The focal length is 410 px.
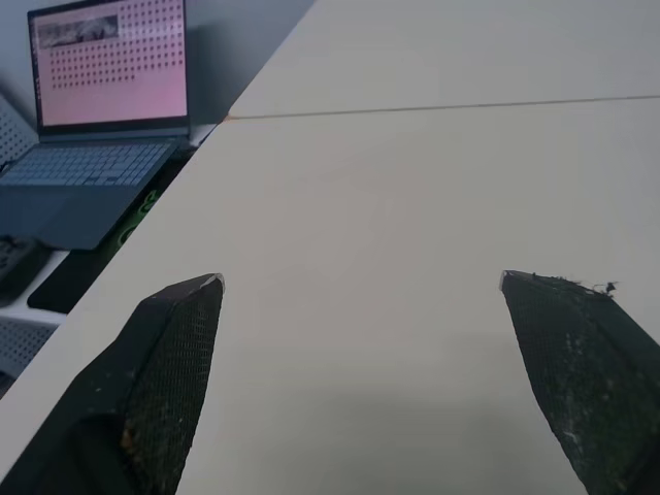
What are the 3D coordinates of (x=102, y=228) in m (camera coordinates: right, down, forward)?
(-0.269, -0.029, 0.484)

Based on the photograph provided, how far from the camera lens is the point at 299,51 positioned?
384 mm

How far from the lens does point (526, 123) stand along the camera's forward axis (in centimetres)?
22.4

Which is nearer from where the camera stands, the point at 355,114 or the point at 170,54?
the point at 355,114

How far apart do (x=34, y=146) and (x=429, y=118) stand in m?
0.799

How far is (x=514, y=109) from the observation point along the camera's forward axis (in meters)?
0.235

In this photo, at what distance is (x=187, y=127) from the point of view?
0.627 metres

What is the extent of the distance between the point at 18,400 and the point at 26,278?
0.366 metres

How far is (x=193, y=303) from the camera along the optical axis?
8.2 centimetres

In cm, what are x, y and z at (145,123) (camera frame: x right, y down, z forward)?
(-28.6, -20.2, 63.5)

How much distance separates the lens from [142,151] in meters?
0.626

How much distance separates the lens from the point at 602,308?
2.81 inches

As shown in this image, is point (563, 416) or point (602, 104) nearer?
point (563, 416)

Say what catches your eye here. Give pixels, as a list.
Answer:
- laptop (99, 125)

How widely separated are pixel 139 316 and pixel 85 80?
0.741m

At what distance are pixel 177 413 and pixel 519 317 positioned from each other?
75 millimetres

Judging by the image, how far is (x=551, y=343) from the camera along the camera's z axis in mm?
79

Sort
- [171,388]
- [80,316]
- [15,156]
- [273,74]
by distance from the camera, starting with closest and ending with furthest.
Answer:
[171,388] → [80,316] → [273,74] → [15,156]
